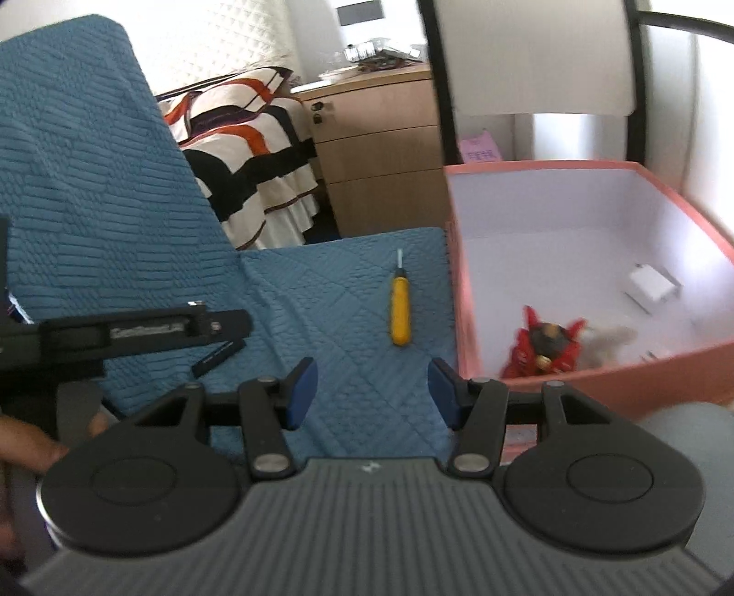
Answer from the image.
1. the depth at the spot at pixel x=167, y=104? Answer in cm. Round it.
93 cm or so.
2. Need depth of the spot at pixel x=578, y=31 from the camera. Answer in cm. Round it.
The camera is 30 cm from the spot at pixel x=578, y=31.
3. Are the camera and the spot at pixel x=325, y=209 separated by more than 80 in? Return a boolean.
false
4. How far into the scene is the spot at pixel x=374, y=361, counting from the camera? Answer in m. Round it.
It's about 0.35 m away.
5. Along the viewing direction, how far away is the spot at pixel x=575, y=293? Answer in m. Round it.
0.36 m or so.
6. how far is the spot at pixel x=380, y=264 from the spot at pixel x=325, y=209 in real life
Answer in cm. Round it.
Somewhere around 79 cm.
